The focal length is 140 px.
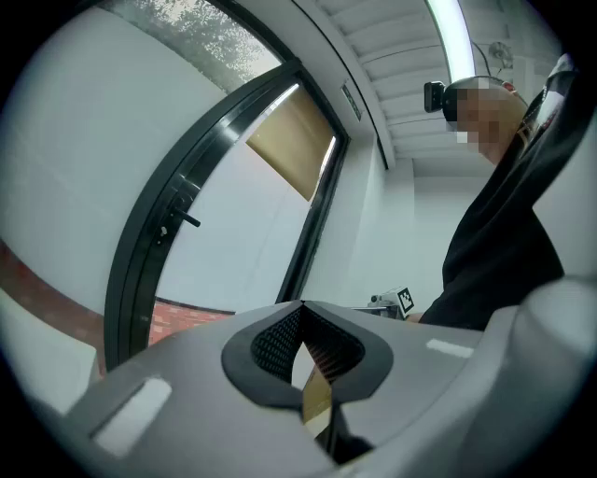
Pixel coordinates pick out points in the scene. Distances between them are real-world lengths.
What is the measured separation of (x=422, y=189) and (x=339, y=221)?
3.794ft

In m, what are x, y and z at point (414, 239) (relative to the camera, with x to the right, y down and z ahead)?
(1.047, 0.024, 1.082)

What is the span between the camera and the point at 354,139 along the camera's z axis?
1.190 m

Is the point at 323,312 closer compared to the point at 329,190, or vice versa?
the point at 323,312

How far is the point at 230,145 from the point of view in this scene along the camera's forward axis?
554 mm

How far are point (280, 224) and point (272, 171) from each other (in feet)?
1.024

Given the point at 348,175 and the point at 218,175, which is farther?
the point at 348,175

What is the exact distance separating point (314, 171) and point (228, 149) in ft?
2.055

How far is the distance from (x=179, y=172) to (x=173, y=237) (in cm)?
25.0

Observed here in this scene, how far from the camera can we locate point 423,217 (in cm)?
110.9

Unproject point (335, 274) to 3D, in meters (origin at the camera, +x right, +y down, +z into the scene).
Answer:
(0.216, 0.234, 0.832)

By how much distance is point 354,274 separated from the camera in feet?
2.874

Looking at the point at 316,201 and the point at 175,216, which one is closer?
the point at 175,216

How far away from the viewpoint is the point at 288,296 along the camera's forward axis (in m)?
0.881

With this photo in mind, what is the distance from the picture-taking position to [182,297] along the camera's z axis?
478 mm

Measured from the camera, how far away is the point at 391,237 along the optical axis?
115.7 centimetres

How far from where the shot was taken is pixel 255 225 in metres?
0.714

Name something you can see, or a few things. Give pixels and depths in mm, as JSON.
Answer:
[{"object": "handle", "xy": [188, 220], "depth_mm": 465}]
